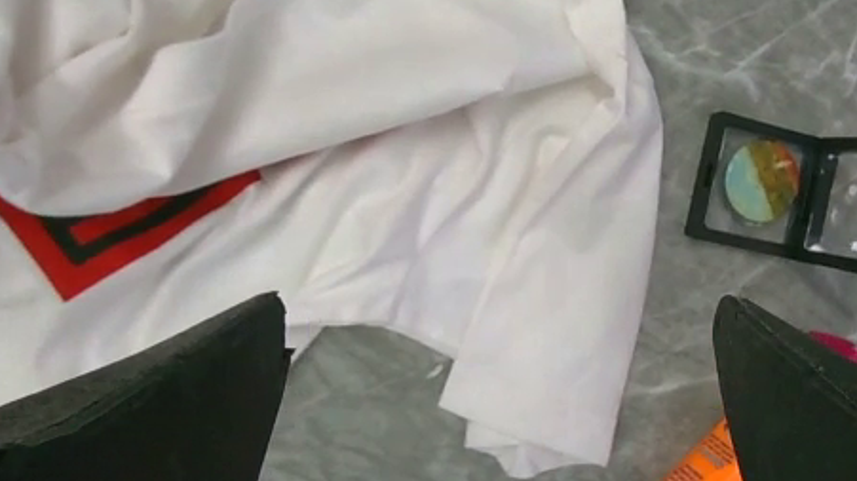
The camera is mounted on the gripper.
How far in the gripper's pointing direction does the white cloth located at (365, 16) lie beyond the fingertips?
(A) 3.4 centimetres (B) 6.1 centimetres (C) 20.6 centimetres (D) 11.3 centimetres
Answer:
C
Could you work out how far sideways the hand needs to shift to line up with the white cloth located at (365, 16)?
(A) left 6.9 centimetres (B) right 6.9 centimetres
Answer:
A
